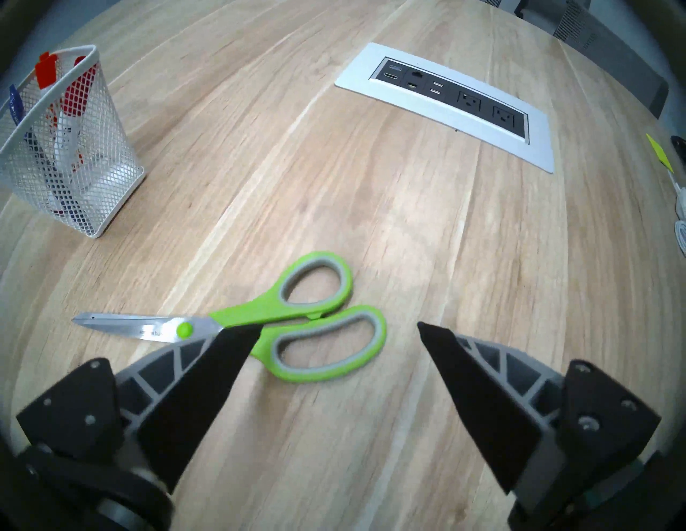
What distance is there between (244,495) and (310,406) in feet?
0.21

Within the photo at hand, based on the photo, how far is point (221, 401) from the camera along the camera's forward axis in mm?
84

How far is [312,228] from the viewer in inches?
7.40

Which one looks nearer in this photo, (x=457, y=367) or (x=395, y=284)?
(x=457, y=367)

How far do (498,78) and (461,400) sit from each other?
40.6 centimetres

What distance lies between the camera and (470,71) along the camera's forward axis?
0.990ft

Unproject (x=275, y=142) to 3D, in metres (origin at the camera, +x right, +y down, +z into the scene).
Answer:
(-0.055, -0.100, 0.219)

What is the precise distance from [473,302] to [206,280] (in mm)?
182

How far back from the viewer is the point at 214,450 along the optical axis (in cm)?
12.8

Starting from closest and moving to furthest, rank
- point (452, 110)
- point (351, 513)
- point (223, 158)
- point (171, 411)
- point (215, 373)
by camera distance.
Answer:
point (171, 411)
point (215, 373)
point (351, 513)
point (223, 158)
point (452, 110)

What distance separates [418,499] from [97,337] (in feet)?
0.73

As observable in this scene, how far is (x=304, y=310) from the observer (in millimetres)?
152

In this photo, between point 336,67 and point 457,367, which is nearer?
point 457,367

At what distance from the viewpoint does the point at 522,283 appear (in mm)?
185

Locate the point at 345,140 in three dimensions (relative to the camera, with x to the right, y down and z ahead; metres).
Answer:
(0.005, -0.105, 0.226)

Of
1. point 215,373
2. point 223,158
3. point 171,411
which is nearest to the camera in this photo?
point 171,411

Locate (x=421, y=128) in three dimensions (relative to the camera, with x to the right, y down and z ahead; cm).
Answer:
(7.9, -12.5, 24.2)

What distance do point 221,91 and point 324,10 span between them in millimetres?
259

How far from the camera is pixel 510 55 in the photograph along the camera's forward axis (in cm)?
35.0

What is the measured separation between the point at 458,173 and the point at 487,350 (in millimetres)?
186

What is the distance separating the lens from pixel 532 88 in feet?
1.02

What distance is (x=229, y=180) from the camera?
20.0 cm

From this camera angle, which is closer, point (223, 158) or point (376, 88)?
point (223, 158)
